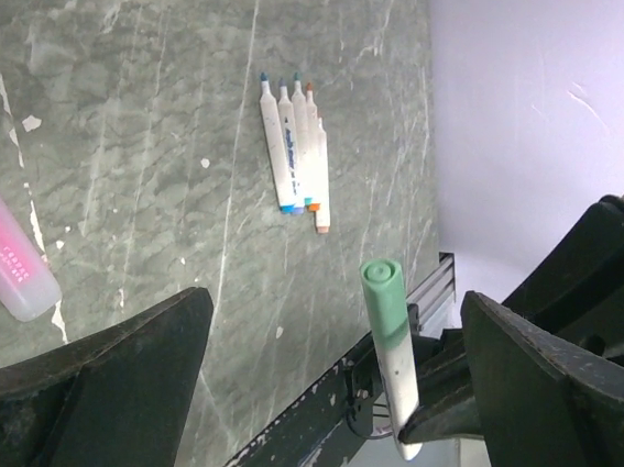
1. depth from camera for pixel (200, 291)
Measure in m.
0.147 metres
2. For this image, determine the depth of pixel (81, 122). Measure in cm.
26.1 centimetres
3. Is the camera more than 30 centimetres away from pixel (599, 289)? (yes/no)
no
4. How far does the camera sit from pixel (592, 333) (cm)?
16.8 centimetres
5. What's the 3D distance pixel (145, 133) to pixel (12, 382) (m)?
0.234 metres
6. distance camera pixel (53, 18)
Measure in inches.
9.7 inches
